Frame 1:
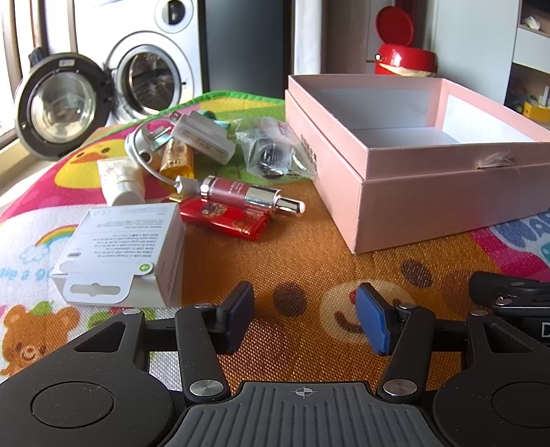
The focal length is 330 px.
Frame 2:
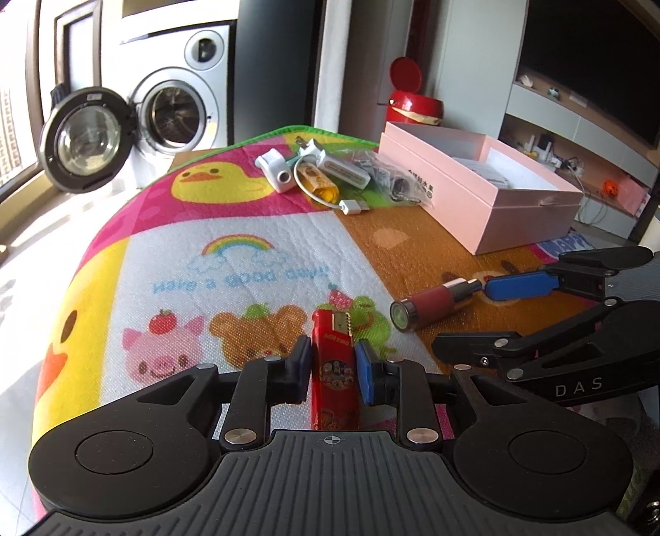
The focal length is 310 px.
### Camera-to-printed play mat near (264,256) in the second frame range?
22.8 centimetres.

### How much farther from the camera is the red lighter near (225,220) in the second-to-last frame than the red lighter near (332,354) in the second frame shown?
7.4 centimetres.

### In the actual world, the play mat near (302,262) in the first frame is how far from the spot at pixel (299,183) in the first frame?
9.3 centimetres.

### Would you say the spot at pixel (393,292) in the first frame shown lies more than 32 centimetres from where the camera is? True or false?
False.

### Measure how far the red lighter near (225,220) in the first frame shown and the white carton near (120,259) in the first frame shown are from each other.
7.5 centimetres.

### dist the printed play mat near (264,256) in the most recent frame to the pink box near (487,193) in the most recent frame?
19.1 centimetres.

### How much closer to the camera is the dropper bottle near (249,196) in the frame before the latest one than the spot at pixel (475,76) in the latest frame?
108.5 centimetres.

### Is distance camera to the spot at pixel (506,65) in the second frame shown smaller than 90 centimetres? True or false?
False.

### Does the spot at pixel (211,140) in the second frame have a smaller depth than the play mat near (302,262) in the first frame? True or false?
False.

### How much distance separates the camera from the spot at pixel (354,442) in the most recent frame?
5.9 centimetres.

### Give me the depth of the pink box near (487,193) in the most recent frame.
23.3 centimetres.

